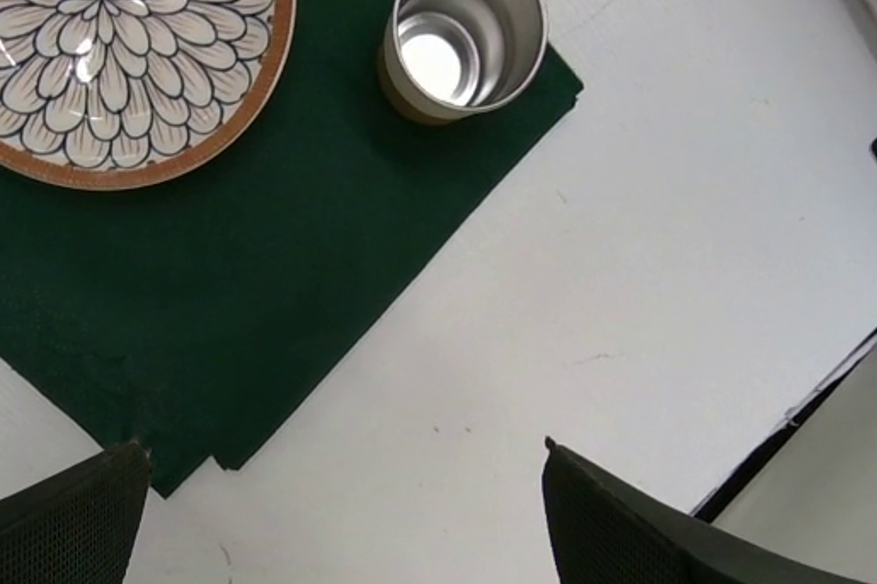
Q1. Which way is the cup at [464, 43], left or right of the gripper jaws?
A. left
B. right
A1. B.

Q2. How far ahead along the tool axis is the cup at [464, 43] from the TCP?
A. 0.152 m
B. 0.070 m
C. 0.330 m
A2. C.

